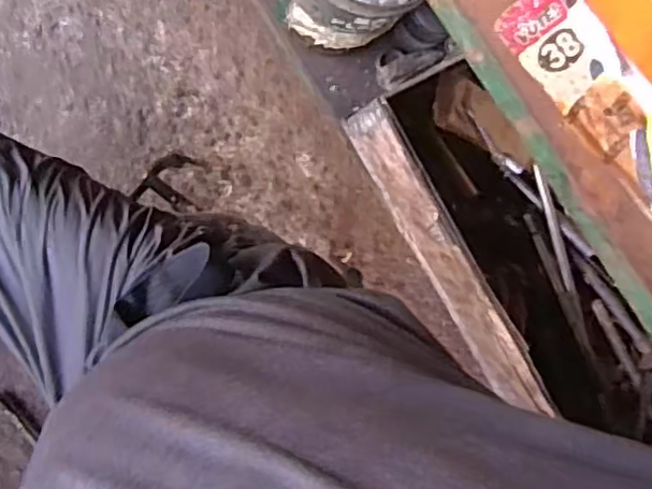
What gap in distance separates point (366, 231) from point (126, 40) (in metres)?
0.476

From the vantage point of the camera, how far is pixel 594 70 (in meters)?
0.449

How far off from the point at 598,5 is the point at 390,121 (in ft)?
0.939

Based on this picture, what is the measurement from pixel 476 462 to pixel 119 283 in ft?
1.221

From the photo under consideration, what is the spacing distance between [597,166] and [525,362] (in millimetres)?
353

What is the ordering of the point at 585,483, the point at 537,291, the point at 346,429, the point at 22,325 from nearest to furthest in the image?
the point at 585,483 < the point at 346,429 < the point at 22,325 < the point at 537,291

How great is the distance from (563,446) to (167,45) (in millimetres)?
872

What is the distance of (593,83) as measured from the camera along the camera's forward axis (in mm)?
450

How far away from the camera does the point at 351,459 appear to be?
0.801 feet

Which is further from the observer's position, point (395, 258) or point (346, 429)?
point (395, 258)

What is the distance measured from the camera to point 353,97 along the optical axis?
86.4cm

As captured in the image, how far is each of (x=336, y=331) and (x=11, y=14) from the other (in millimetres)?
844

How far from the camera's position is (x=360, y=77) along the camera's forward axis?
859 millimetres

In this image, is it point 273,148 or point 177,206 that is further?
point 273,148

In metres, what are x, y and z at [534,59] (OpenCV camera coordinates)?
(0.132, -0.122, 0.443)

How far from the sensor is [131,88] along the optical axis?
96.0 cm

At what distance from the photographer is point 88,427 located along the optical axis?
0.356 metres

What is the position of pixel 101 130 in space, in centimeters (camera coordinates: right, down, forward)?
(-34.8, -17.5, 95.8)

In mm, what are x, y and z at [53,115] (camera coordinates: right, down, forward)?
(-425, -199, 947)

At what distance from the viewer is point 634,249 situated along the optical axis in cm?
46.4

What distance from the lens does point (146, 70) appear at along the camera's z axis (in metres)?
0.964

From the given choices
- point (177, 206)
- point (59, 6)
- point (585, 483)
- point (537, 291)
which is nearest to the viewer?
point (585, 483)

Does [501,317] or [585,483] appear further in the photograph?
[501,317]
